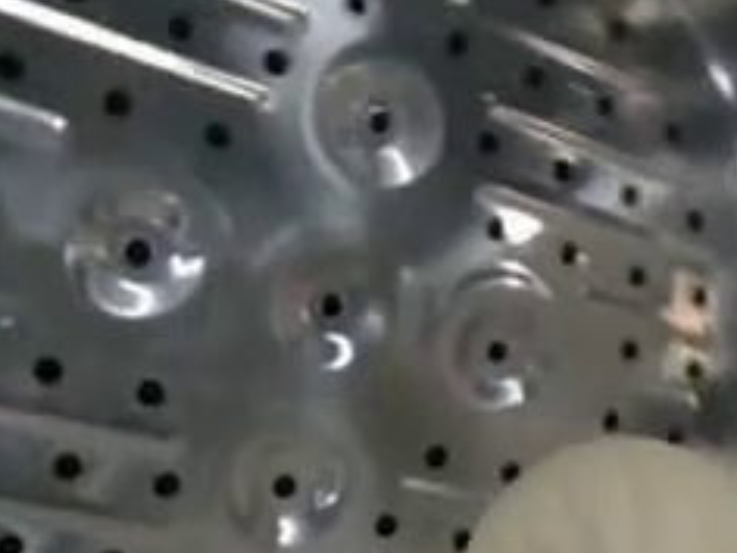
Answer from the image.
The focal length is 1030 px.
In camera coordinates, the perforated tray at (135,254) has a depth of 28.2 centimeters.
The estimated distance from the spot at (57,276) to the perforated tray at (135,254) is 1.9 centimeters.
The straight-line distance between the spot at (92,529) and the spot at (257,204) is 9.5 centimeters.
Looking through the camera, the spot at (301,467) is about 29.2 centimeters away.
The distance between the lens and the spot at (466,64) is 30.2 centimeters.
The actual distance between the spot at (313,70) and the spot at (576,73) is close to 7.7 centimeters.
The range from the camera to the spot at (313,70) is 29.3 centimeters.
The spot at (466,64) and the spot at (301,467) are 12.3 centimeters apart.
